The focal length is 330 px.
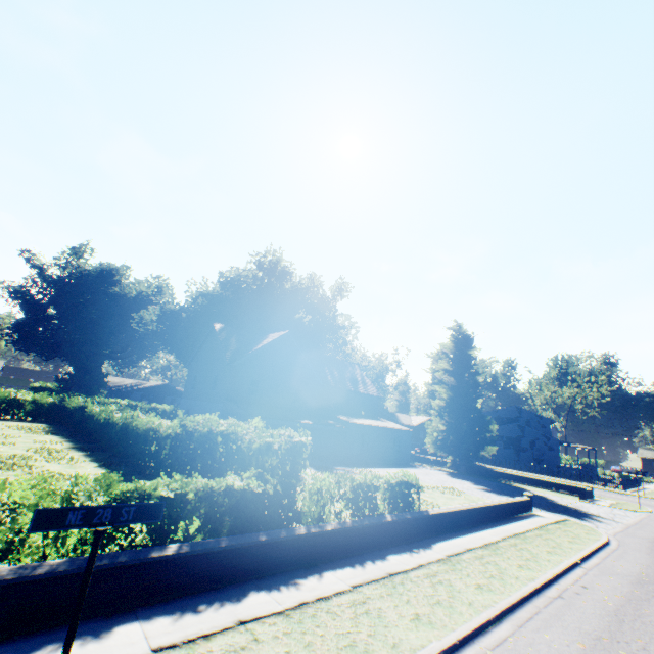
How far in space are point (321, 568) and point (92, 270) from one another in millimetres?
68707

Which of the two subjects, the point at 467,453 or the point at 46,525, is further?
the point at 467,453

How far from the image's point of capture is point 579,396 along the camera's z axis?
77.3 metres

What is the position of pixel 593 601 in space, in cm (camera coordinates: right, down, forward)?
(661, 681, 812)

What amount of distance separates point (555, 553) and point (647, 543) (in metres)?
7.58

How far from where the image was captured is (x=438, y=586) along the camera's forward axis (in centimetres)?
757

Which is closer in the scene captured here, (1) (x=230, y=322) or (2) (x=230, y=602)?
(2) (x=230, y=602)

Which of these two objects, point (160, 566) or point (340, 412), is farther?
point (340, 412)

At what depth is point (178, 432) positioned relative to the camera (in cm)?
1363

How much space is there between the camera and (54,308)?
189ft

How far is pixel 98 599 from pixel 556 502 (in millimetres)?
27191

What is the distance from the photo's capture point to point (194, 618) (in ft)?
17.4

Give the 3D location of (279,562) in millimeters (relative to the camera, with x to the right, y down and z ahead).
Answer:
(-1072, 5312, 7375)

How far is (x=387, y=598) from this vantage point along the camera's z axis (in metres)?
6.72

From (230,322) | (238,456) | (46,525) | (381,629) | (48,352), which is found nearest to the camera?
(46,525)

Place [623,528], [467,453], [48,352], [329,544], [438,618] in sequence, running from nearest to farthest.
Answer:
[438,618], [329,544], [623,528], [467,453], [48,352]

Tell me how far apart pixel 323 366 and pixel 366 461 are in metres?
12.0

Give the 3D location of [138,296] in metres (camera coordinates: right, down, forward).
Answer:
(-33.91, -5.42, 58.81)

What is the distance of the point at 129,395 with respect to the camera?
53.8m

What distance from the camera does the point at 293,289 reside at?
49.8 m

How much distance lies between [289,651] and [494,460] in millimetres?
50299

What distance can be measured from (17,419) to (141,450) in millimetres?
20982

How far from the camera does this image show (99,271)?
2346 inches
